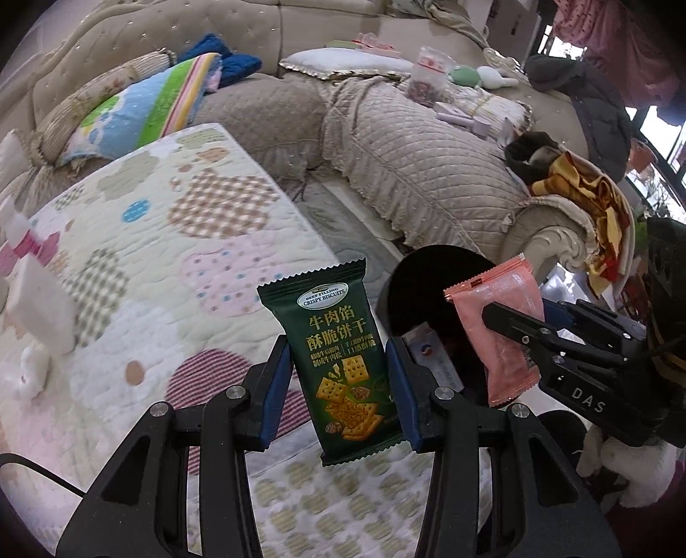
The surface at x=213, y=174 or the surface at x=498, y=240, which one's closer?
The surface at x=213, y=174.

how far away is the surface at x=423, y=383 from the camera in this shot
Report lengths in inches.
Roughly 3.2 inches.

Which is at a greater distance from the camera, the surface at x=434, y=86 or the surface at x=197, y=247?
The surface at x=434, y=86.

Which is more close to camera, the surface at x=331, y=202 or the surface at x=382, y=188?
The surface at x=382, y=188.

Now find how far the surface at x=331, y=202 is from the surface at x=197, y=247. Report lengths in inches.
Roughly 34.3 inches.

